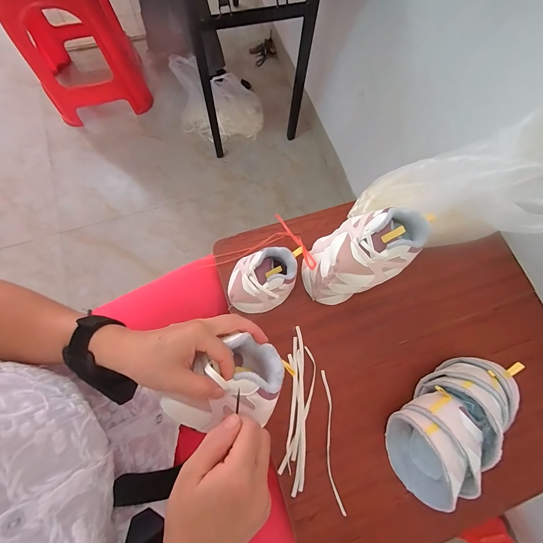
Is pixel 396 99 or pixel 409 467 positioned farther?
pixel 396 99

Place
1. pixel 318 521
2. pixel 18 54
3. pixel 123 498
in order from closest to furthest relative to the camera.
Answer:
pixel 123 498 < pixel 318 521 < pixel 18 54

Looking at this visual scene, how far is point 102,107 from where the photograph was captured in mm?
1205

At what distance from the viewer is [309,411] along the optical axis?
450 mm

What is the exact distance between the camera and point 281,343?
477 millimetres

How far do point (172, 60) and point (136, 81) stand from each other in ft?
0.800

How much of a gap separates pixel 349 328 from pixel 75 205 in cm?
118.1

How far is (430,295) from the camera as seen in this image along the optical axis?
0.521 m

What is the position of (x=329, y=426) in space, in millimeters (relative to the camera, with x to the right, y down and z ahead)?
(97, 255, 447)

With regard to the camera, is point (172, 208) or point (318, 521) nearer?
point (318, 521)

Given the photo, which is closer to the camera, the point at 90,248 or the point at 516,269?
the point at 516,269

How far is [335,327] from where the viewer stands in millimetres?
492

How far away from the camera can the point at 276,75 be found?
133.6 cm

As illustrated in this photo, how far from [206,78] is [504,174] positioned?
43.67 inches

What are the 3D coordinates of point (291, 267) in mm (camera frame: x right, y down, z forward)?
(35, -7, 460)

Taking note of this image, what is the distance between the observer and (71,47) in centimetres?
136.0

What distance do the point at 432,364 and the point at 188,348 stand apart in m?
0.436

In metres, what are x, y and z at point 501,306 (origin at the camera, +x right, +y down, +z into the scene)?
(0.449, 0.069, 0.523)

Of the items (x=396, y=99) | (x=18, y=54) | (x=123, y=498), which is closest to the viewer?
(x=123, y=498)

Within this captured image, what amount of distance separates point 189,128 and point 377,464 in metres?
1.392

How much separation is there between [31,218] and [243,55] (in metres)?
1.277

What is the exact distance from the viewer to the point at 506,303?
525mm

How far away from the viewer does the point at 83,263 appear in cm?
107.1
